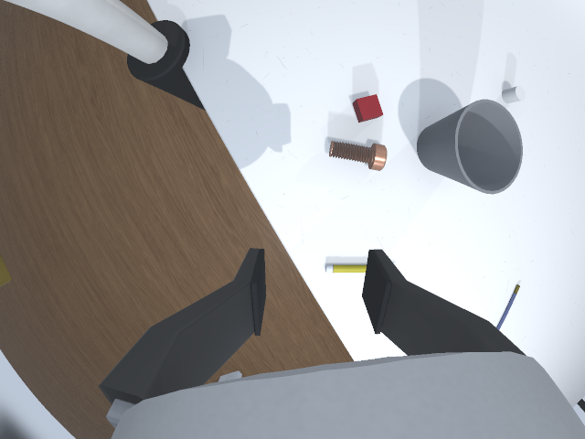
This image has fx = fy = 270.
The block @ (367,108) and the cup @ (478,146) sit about 5.6 inches from each other.
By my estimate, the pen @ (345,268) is 13.2 inches from the camera.
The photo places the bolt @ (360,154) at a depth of 11.5 inches.
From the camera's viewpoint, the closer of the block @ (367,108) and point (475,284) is the block @ (367,108).
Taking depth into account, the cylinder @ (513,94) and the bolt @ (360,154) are 9.9 inches apart.
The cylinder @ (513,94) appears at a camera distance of 10.2 inches.
